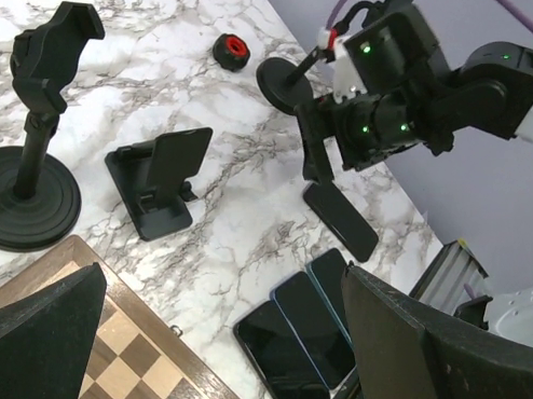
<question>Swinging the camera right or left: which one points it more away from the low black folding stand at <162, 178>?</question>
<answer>right</answer>
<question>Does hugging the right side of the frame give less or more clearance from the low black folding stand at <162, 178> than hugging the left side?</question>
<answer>more</answer>
